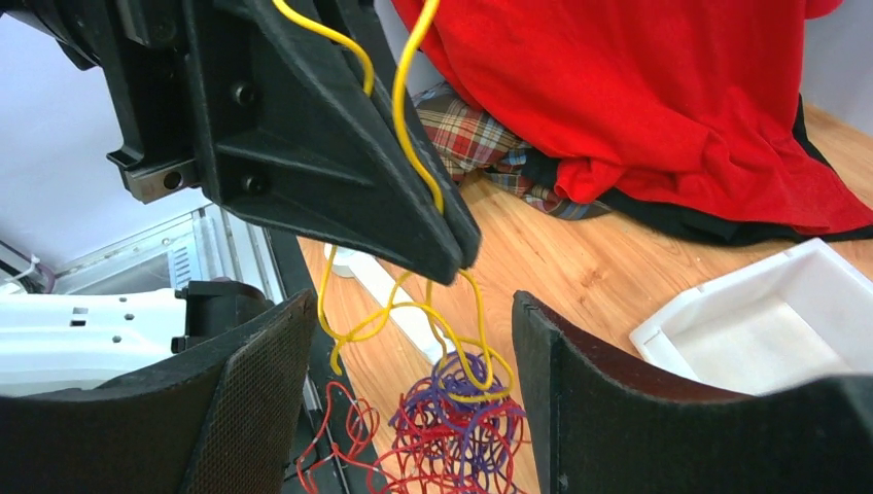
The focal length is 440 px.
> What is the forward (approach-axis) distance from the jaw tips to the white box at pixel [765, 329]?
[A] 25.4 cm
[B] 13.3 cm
B
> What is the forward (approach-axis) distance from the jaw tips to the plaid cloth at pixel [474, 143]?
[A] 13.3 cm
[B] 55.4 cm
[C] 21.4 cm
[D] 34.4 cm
D
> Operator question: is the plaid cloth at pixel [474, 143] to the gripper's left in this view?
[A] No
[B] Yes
A
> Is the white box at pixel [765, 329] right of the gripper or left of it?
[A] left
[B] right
B
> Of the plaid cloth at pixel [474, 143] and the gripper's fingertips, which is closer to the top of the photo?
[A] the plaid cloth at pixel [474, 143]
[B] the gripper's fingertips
A
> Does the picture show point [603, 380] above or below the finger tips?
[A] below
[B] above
A
